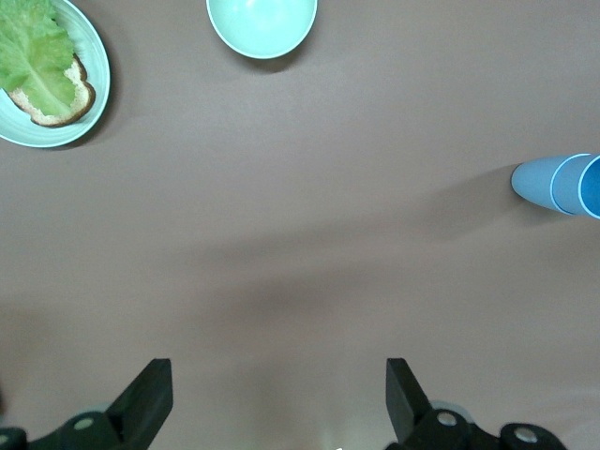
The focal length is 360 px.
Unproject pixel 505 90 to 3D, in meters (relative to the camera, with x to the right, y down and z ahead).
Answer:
(0.298, -0.204, 0.529)

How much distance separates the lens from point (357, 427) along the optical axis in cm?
63.7

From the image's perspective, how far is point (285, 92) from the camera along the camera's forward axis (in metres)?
0.515

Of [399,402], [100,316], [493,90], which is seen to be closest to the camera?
[399,402]

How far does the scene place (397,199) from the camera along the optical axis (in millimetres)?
555

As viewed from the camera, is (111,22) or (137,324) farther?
(137,324)

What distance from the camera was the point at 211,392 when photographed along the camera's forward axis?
0.608m

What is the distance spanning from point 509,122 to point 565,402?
1.674 ft

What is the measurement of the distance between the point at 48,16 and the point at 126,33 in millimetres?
87

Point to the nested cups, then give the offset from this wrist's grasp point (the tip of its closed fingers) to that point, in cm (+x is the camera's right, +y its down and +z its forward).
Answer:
(563, 183), offset (32.9, -11.8, 27.5)

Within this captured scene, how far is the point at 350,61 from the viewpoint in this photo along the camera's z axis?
0.510 m

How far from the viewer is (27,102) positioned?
478mm

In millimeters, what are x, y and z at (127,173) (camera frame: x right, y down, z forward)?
(-257, -80, 527)

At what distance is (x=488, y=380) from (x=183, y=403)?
0.528 meters

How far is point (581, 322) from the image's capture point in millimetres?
615

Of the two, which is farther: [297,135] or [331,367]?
[331,367]

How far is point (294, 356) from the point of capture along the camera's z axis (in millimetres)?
602

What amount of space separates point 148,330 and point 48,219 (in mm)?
224
